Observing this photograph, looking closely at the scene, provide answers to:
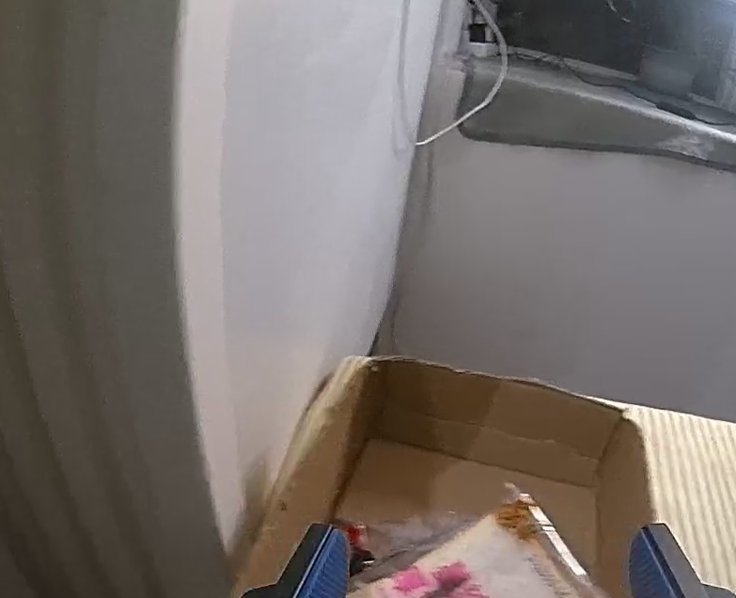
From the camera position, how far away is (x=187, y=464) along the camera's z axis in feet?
0.696

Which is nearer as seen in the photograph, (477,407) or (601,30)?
(477,407)

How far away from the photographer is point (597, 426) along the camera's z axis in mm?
323

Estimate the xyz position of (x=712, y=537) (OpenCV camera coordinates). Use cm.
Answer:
(21.8, 15.1, 29.9)

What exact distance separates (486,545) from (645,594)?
0.124m

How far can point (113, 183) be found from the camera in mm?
162

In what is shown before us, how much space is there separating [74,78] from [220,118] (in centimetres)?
5.3

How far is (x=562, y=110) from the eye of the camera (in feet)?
2.393

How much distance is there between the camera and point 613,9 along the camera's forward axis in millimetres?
1284

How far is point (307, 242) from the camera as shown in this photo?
0.357 m

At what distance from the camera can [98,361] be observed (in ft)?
0.649

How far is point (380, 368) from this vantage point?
35.2 cm

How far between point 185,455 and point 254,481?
9.3 centimetres

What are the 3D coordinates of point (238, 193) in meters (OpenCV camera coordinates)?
(-0.053, -0.043, 0.228)

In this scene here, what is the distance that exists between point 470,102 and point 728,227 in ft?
1.387

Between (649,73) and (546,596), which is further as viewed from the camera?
(649,73)

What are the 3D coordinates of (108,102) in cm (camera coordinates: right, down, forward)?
(-7.7, -5.8, 15.0)

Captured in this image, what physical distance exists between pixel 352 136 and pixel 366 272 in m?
0.201

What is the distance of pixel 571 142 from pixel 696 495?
54.7cm

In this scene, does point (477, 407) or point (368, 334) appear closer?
point (477, 407)

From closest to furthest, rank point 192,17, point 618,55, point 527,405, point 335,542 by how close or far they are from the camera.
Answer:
point 335,542 → point 192,17 → point 527,405 → point 618,55

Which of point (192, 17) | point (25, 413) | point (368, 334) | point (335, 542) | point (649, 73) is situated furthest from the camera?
point (649, 73)

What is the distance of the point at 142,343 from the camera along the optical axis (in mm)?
188
